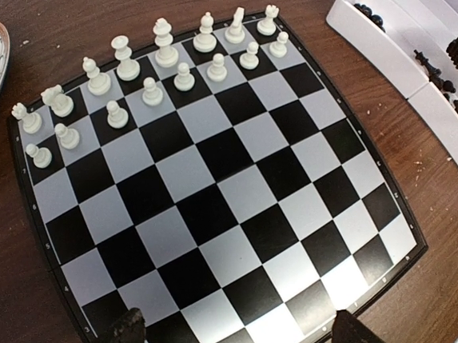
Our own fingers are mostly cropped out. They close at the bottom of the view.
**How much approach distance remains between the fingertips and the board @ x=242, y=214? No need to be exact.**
9 cm.

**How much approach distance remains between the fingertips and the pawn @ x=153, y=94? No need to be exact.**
13 cm.

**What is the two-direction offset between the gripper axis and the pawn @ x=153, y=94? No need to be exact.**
Left: 6 cm, up: 7 cm.

